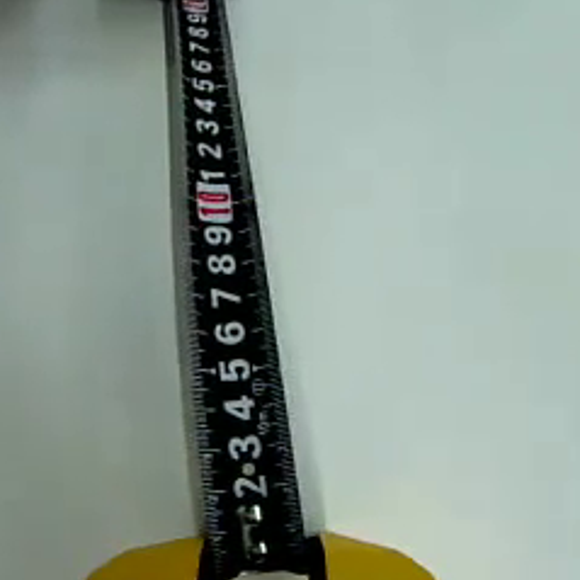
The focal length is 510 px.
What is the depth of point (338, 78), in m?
0.175
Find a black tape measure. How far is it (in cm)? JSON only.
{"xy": [253, 532], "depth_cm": 10.6}
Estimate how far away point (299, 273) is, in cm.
14.9
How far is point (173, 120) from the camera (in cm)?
16.5
